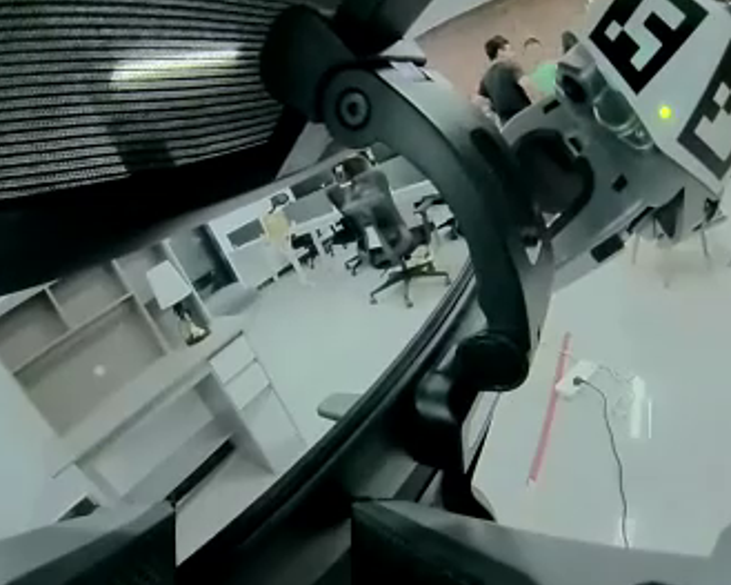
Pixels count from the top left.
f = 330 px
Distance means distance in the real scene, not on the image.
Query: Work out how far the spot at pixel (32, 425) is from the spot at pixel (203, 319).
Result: Roughly 0.92 m
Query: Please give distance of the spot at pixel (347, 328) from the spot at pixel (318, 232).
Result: Roughly 2.12 m
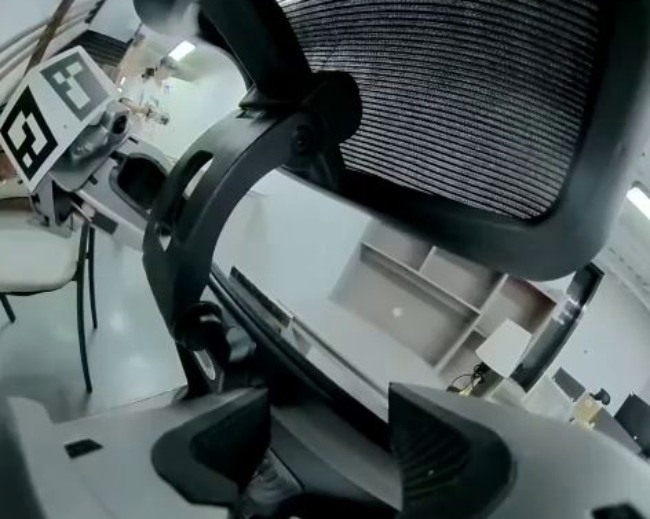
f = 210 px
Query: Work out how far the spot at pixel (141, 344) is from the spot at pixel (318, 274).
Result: Roughly 0.99 m
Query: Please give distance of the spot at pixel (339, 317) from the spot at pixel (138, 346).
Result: Roughly 0.94 m
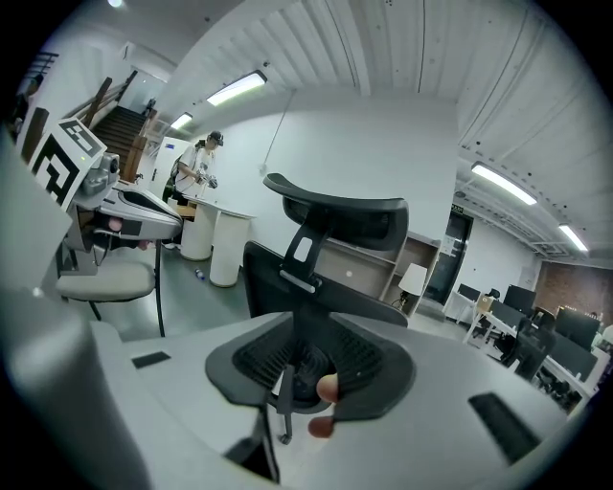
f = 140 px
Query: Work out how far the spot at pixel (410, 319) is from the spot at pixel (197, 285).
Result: Roughly 1.83 m
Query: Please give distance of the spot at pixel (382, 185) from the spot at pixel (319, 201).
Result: Roughly 1.13 m
